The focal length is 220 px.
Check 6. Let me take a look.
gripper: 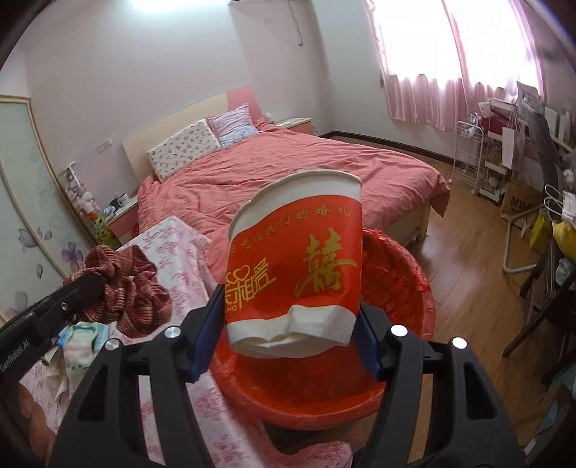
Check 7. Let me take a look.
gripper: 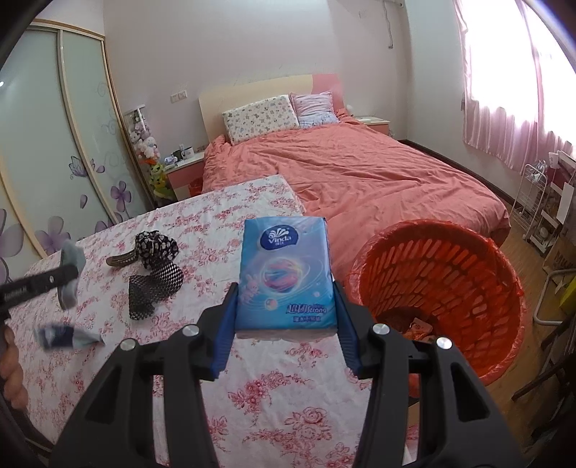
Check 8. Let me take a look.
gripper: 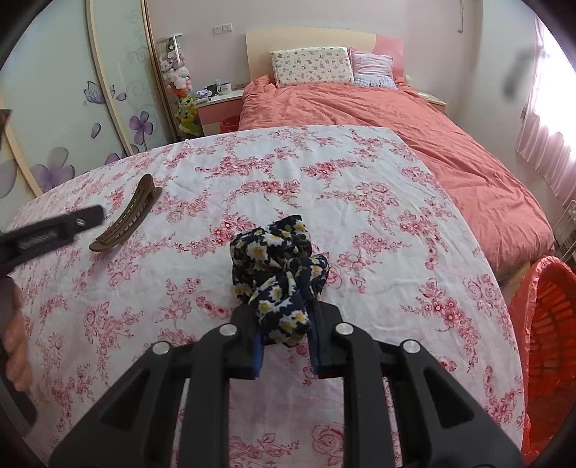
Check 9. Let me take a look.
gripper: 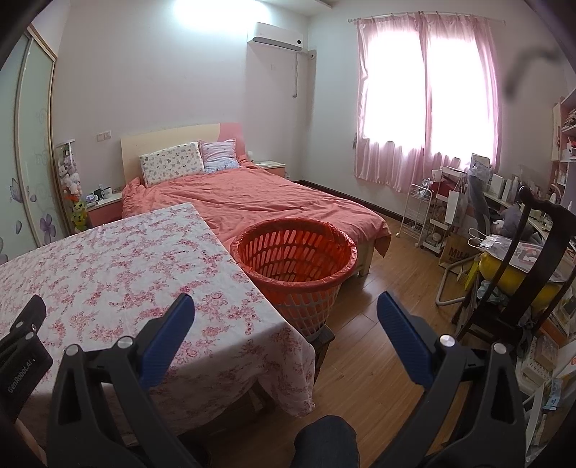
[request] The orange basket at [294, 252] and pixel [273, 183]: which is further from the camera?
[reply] Pixel [273, 183] lies farther out.
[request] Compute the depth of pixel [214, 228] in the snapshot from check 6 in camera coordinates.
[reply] Pixel [214, 228] in the snapshot from check 6 sits about 86.9cm away.
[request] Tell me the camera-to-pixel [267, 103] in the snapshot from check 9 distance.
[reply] It's roughly 263.3cm from the lens.
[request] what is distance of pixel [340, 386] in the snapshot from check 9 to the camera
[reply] It's about 80.7cm away.
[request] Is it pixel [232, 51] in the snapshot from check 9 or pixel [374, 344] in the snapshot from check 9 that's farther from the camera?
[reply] It would be pixel [232, 51] in the snapshot from check 9.
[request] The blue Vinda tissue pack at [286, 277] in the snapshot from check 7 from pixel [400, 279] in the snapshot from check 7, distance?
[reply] That's roughly 35.0cm.
